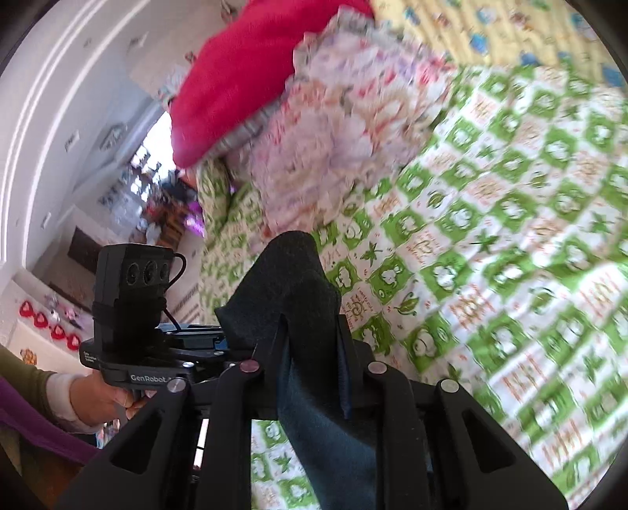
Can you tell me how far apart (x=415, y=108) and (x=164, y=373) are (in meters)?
0.394

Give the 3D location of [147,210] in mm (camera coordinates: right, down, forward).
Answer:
(-3381, -996, 4058)

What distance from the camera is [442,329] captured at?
17.8cm

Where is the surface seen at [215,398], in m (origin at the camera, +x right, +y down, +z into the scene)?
(-0.030, 0.044, 0.062)

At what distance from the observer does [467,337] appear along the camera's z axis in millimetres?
160

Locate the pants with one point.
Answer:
[286, 283]

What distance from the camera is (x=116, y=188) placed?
12.453ft

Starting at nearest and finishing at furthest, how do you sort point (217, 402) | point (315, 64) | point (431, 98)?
point (217, 402) → point (431, 98) → point (315, 64)

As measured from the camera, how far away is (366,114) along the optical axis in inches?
11.55

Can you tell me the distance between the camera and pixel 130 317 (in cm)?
13.7

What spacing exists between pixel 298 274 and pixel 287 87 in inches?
15.37

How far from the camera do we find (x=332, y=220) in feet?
1.065

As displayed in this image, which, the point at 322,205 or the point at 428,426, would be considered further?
the point at 322,205

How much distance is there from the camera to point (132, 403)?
0.462 feet

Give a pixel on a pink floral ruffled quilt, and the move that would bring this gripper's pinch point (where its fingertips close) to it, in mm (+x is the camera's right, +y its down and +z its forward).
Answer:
(345, 137), offset (48, -212, 186)

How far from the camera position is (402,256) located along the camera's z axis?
0.233 m

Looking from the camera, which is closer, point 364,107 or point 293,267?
point 293,267

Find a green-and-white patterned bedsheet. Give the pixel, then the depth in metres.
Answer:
[510,235], 0.160 metres

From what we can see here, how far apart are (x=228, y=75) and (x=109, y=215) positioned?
17.774 feet

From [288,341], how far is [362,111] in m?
0.323

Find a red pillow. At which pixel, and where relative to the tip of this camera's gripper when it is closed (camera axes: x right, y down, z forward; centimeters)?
(243, 79), offset (-12.3, -35.9, 20.2)
